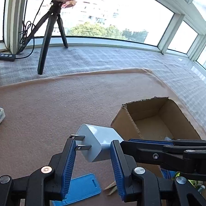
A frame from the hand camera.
From the lens, the white charger plug @ (100, 145) is about 113 mm away.
In this photo, of the pink mat @ (37, 105) and the point at (155, 121), the one closer to the camera is the pink mat @ (37, 105).
Straight-line distance, the white charger plug @ (100, 145) to the point at (84, 2): 533 mm.
Given the point at (20, 73) and the point at (84, 2), the farther one from the lens is the point at (84, 2).
The point at (43, 45) appears at a camera distance of 318 mm.
The depth at the point at (166, 116) is 345 mm.
The distance between the camera and the point at (52, 154) comes out to 208 mm.
